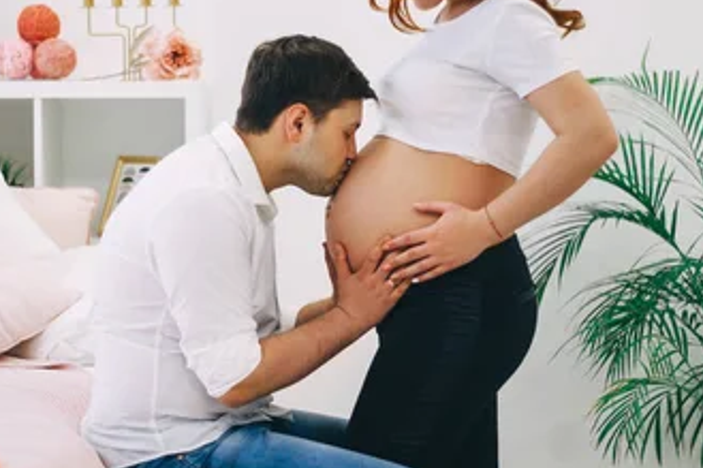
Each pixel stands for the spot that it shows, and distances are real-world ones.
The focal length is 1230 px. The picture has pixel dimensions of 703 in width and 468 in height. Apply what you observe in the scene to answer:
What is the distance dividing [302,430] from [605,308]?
127 centimetres

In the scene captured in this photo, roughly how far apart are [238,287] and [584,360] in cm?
177

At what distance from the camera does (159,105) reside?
3.25m

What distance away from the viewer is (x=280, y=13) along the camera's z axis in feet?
10.5

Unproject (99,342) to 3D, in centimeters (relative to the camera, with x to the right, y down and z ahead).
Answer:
(-37, 16, 180)

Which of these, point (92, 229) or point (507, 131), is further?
point (92, 229)

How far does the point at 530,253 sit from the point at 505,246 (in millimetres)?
1303

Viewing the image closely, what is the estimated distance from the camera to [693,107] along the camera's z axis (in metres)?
3.08

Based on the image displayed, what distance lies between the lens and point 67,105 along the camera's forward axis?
3.27 m

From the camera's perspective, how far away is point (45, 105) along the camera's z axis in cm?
300

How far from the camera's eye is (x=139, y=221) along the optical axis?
172 cm

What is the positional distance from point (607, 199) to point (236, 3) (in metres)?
1.10

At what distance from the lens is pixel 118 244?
175 centimetres

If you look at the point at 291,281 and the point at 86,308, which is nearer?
the point at 86,308

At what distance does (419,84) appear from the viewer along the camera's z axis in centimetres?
190

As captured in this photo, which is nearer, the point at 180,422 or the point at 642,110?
the point at 180,422

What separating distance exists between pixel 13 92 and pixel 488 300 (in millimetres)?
1516

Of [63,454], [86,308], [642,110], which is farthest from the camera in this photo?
[642,110]

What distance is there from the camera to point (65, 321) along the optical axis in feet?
8.44

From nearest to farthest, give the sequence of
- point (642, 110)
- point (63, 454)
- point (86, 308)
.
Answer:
1. point (63, 454)
2. point (86, 308)
3. point (642, 110)

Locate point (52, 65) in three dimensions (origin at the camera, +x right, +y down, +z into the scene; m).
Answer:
(-0.72, -0.41, 2.94)

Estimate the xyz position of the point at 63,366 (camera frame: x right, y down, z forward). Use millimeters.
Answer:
(-581, 267, 2477)

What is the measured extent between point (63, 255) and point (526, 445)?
1341mm
